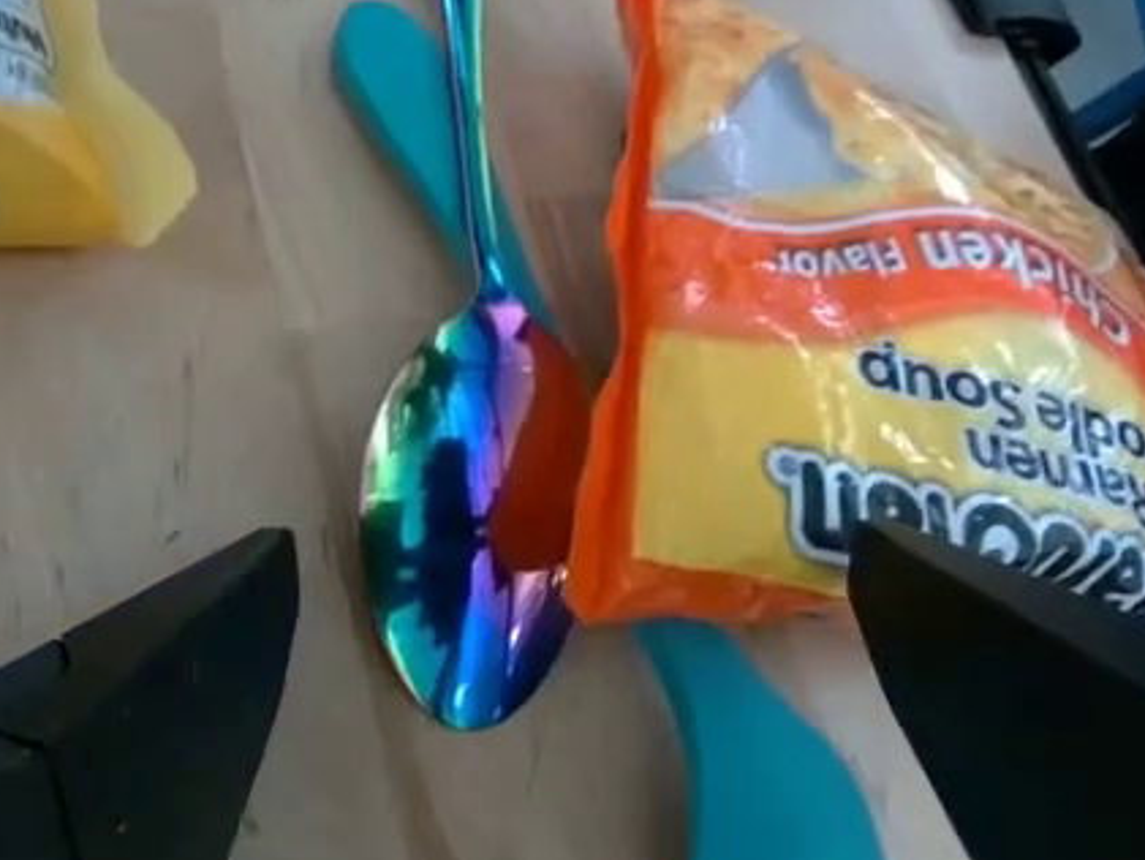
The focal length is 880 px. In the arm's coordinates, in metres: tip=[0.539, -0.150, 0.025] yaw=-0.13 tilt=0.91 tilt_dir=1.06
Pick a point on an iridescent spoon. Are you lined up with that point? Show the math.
Iridescent spoon: at (466, 540)
Where the gripper would land, going straight down: (567, 551)
Error right in the picture ≈ -0.010 m
Error up in the picture ≈ 0.003 m
Picture right, in the arm's axes = (cos(yaw), sin(yaw)) = (cos(-0.13), sin(-0.13)) = (0.992, -0.130)
Picture up, in the arm's axes = (-sin(yaw), cos(yaw)) = (0.130, 0.992)
Move = error right × picture right + error up × picture up = -0.010 × (0.992, -0.130) + 0.003 × (0.130, 0.992) = (-0.010, 0.004) m
Goal = tip + move = (0.539, -0.150) + (-0.010, 0.004) = (0.529, -0.146) m
Distance to move = √((-0.010)² + 0.004²) = 0.011 m
Lined up (within 0.02 m)? 0.011 < 0.02, so yes
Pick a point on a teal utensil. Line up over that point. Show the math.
Teal utensil: at (412, 102)
Where the gripper would land, going straight down: (567, 551)
Error right in the picture ≈ -0.021 m
Error up in the picture ≈ 0.074 m
Picture right, in the arm's axes = (cos(yaw), sin(yaw)) = (cos(-0.13), sin(-0.13)) = (0.992, -0.130)
Picture up, in the arm's axes = (-sin(yaw), cos(yaw)) = (0.130, 0.992)
Move = error right × picture right + error up × picture up = -0.021 × (0.992, -0.130) + 0.074 × (0.130, 0.992) = (-0.011, 0.076) m
Goal = tip + move = (0.539, -0.150) + (-0.011, 0.076) = (0.528, -0.074) m
Distance to move = √((-0.011)² + 0.076²) = 0.077 m
Lined up to begin with (within 0.02 m)? 0.077 ≥ 0.02, so no
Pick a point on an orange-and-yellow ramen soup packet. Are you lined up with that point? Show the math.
Orange-and-yellow ramen soup packet: at (887, 390)
Where the gripper would land, going straight down: (567, 551)
Error right in the picture ≈ 0.044 m
Error up in the picture ≈ 0.025 m
Picture right, in the arm's axes = (cos(yaw), sin(yaw)) = (cos(-0.13), sin(-0.13)) = (0.992, -0.130)
Picture up, in the arm's axes = (-sin(yaw), cos(yaw)) = (0.130, 0.992)
Move = error right × picture right + error up × picture up = 0.044 × (0.992, -0.130) + 0.025 × (0.130, 0.992) = (0.047, 0.019) m
Goal = tip + move = (0.539, -0.150) + (0.047, 0.019) = (0.586, -0.131) m
Distance to move = √(0.047² + 0.019²) = 0.051 m
Lined up (within 0.02 m)? 0.051 ≥ 0.02, so no
